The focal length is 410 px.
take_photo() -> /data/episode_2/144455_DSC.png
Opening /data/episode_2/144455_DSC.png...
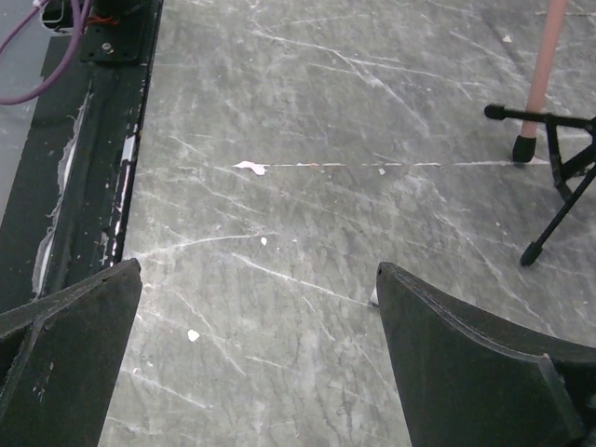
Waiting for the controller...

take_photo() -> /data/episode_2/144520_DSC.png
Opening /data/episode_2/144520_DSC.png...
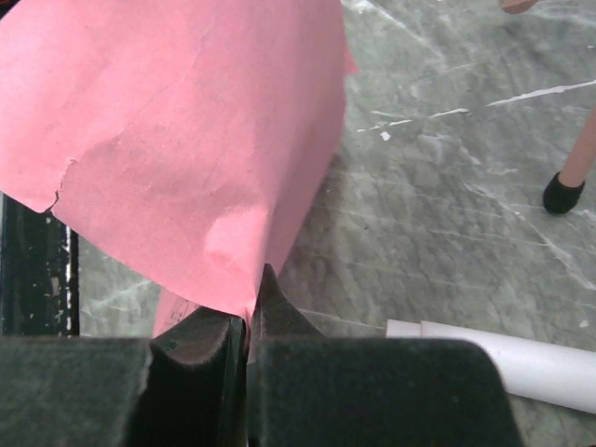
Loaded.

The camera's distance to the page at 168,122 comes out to 84 mm.
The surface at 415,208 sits 294 mm from the camera.
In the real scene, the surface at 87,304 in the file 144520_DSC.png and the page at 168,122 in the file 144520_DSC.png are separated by 271 mm, point to point.
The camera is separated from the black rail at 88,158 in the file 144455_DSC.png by 410 mm.
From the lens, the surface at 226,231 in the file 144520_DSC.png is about 94 mm away.
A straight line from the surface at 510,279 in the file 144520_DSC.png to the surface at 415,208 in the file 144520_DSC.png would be 77 mm long.
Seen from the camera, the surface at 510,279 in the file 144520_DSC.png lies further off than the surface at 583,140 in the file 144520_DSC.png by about 41 mm.
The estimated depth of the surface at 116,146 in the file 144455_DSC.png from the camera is 419 mm.
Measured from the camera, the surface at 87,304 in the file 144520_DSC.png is 302 mm away.
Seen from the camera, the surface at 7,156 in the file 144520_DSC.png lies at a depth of 70 mm.
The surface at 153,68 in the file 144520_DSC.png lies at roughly 83 mm from the camera.
